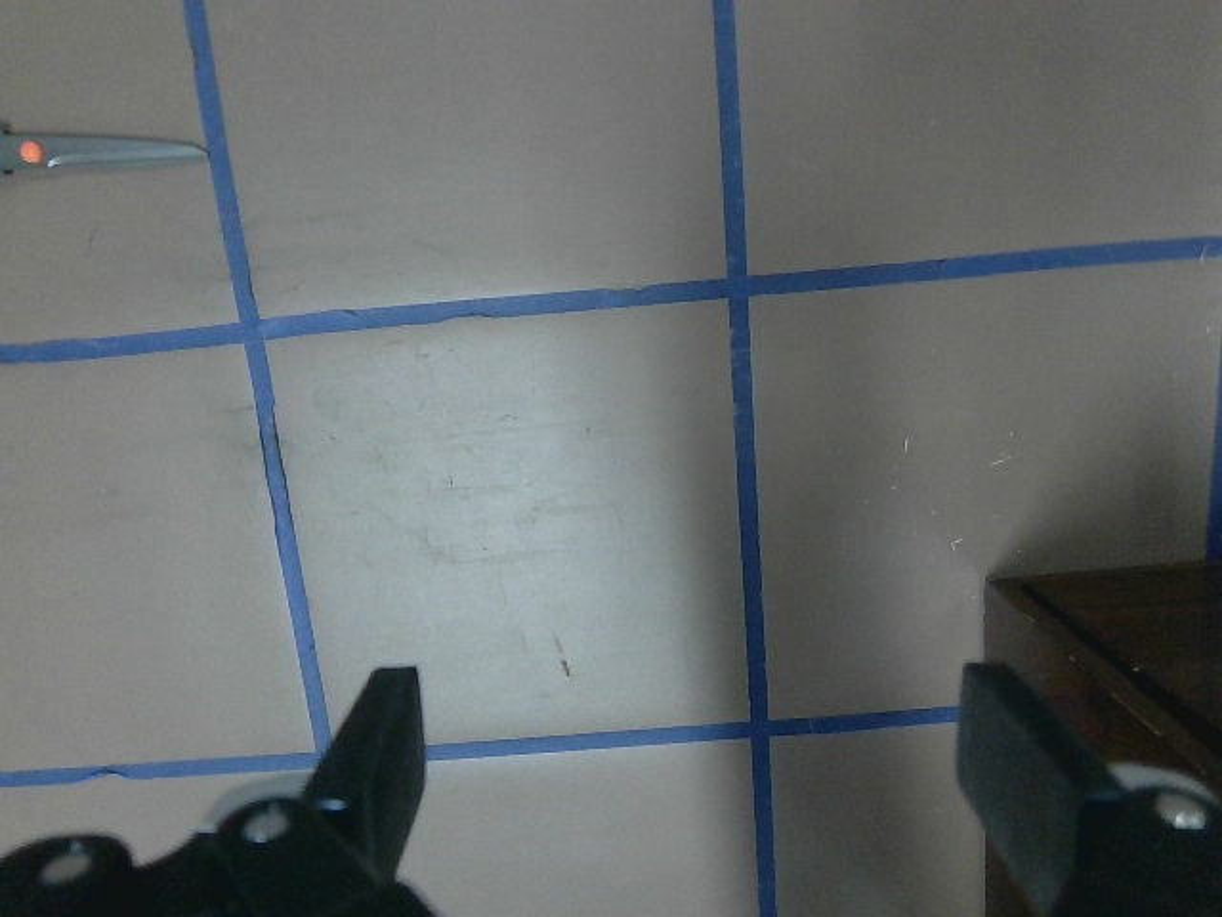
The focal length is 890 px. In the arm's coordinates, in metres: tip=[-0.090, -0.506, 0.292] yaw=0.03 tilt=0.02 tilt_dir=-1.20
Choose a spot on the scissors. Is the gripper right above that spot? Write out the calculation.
Scissors: pixel (23, 151)
Going straight down, the gripper lands at: (659, 404)
Error right in the image ≈ -0.295 m
Error up in the image ≈ 0.126 m
Image right, in the arm's axes = (cos(yaw), sin(yaw)) = (cos(0.03), sin(0.03)) = (1.000, 0.030)
Image up, in the arm's axes = (-sin(yaw), cos(yaw)) = (-0.030, 1.000)
Move = error right × image right + error up × image up = -0.295 × (1.000, 0.030) + 0.126 × (-0.030, 1.000) = (-0.299, 0.117) m
Target = tip + move = (-0.090, -0.506) + (-0.299, 0.117) = (-0.389, -0.389) m
Length of the move = √((-0.299)² + 0.117²) = 0.321 m
Lined up (within 0.02 m)? 0.321 ≥ 0.02, so no
